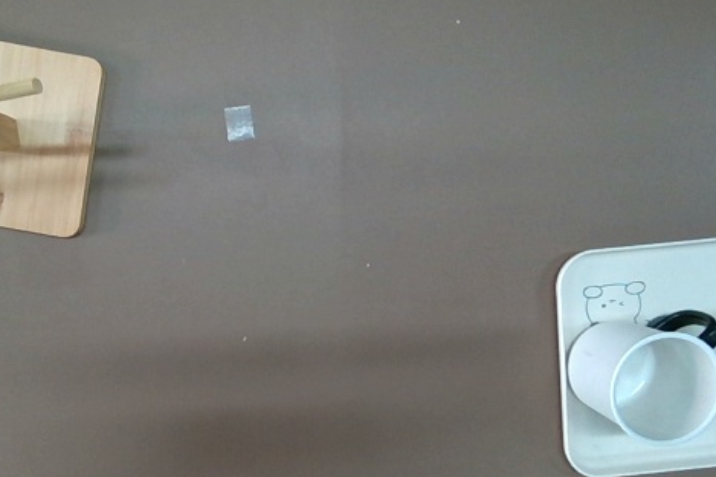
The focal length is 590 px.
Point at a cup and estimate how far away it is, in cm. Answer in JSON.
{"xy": [649, 378], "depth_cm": 55.4}
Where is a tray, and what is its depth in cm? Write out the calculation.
Location: (623, 283)
Edge pixels: (656, 245), (667, 469)
Apparent span = √((667 − 656)² + (469 − 245)²) = 224 px
Real span ≈ 21.8 cm
Depth = focal length × real span / apparent span = 590 × 21.8 / 224 = 57.4 cm
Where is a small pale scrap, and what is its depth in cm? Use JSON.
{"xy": [238, 123], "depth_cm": 52.8}
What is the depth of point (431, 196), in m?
0.539
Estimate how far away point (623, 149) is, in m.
0.539
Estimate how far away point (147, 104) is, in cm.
52.5
